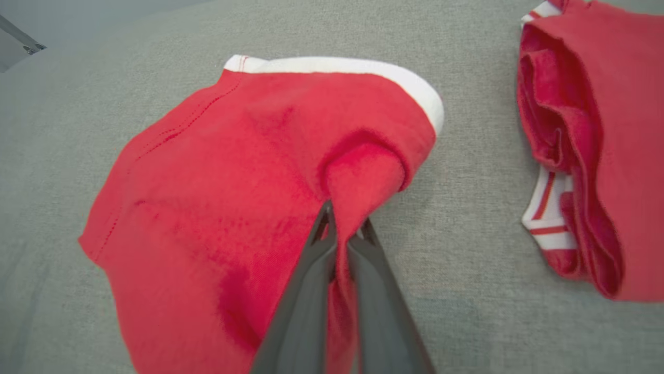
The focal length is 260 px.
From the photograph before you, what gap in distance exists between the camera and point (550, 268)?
5.01 inches

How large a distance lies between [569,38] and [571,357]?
15.8 centimetres

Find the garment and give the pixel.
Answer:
(223, 192)

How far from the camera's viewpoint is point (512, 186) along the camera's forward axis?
0.144m

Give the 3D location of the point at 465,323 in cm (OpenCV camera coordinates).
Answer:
(6.8, 6.9, 12.8)

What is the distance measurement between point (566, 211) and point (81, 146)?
1.268 feet

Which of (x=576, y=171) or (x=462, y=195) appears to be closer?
(x=576, y=171)

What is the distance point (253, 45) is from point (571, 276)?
11.27 inches

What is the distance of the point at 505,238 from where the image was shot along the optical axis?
136mm

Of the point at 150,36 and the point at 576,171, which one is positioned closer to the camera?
the point at 576,171

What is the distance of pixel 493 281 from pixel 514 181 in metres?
0.058

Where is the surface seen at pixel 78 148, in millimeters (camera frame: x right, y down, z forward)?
(-251, -38, 243)

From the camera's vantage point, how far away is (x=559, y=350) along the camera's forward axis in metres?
0.116

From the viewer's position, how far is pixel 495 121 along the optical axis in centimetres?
16.1

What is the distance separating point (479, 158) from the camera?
0.154 m

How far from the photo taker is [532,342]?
120mm

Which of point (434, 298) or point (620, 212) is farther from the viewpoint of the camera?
point (434, 298)

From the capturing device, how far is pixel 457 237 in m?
0.142
